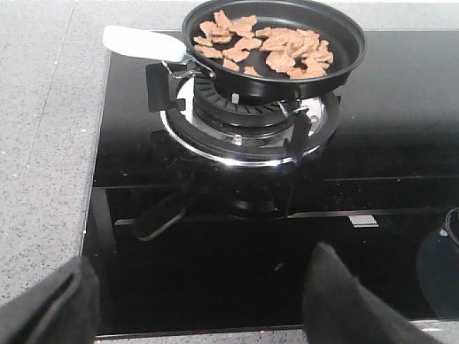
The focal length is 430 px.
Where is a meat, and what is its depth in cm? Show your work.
Location: (237, 55)
Opposite edges: (222, 52), (245, 57)
Apparent size = sqrt((245 - 222)**2 + (57 - 52)**2) = 24 px
True size ~ 2.2 cm
Depth = focal length * true size / apparent size = 430 * 2.2 / 24 = 39.4 cm
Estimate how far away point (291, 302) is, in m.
0.303
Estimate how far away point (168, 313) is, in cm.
29.4
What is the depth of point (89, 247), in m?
0.329
